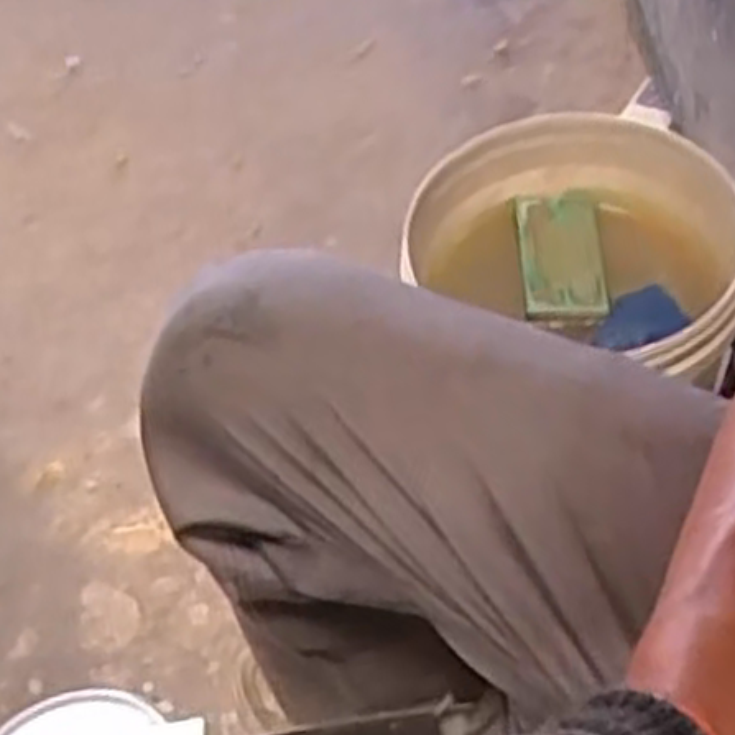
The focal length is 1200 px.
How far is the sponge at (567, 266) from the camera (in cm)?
97.1
